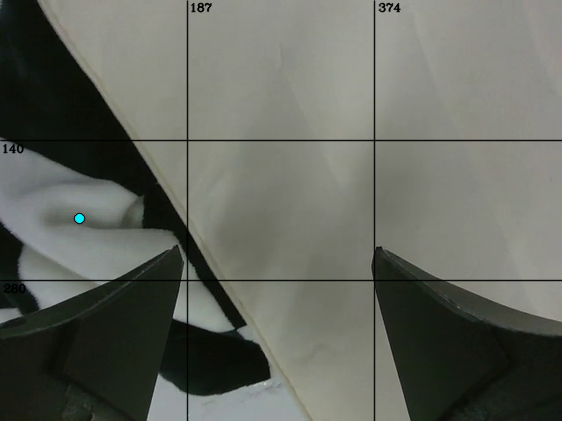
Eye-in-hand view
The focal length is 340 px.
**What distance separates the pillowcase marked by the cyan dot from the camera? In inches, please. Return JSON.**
{"answer_in": 7.6}

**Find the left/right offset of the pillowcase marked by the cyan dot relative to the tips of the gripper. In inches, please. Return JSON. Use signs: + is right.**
{"right_in": -4.4}

